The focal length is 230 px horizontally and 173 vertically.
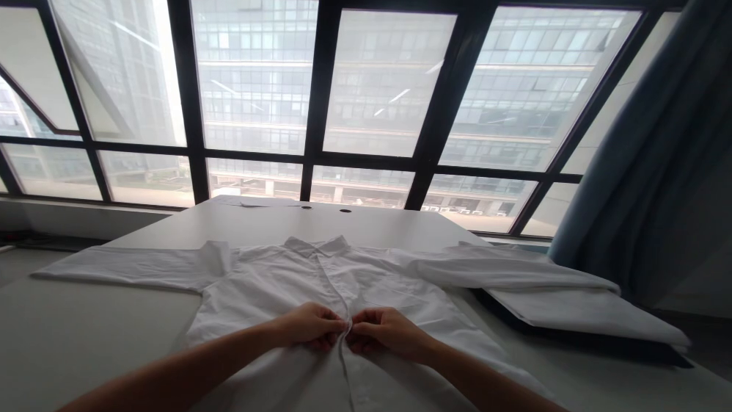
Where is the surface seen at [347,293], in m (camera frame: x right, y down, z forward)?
(-0.034, 0.220, 0.435)

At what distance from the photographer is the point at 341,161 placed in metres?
1.643

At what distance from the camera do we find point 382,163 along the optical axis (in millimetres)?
1767

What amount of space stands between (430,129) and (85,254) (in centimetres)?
189.1

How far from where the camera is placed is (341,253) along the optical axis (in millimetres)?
661

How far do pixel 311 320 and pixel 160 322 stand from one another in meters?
0.251

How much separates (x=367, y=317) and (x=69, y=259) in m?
0.690

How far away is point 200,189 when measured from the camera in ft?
5.319

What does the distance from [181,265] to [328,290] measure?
0.356 meters

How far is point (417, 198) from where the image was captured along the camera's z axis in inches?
76.96

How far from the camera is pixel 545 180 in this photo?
2.201 meters

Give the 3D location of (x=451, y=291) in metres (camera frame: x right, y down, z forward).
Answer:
(0.186, 0.259, 0.580)

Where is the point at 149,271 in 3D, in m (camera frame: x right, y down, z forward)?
(-0.470, 0.189, 0.406)

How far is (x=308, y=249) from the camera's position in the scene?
0.637m

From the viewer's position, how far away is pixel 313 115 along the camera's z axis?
1.495 meters

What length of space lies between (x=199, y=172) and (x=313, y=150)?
0.899 meters

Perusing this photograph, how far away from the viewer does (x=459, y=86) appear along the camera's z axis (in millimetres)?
1703

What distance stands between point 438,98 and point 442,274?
5.121 ft
